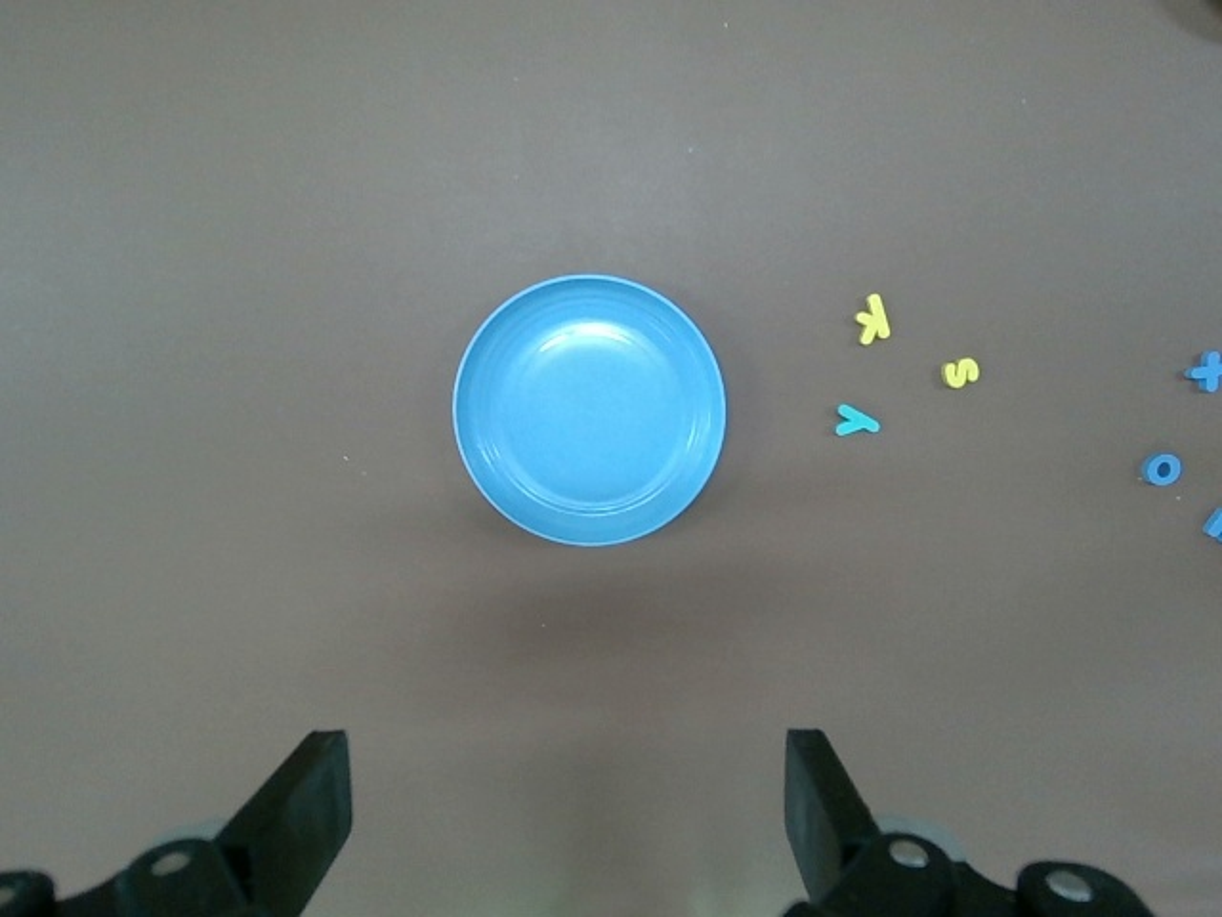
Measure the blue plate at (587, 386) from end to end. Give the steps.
Physical size ≈ 19.7 cm
Opposite edges: (453, 410), (724, 410)
Size in the image = 724 - 453 = 271 px
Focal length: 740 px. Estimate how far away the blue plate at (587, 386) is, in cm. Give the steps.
Depth = focal length · physical size / size in the image = 740 · 19.7 / 271 = 53.8 cm
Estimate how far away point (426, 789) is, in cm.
62.2
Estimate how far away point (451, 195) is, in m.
0.533
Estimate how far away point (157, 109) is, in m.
0.523
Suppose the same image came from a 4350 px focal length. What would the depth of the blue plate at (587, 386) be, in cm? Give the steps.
Depth = focal length · physical size / size in the image = 4350 · 19.7 / 271 = 316.2 cm
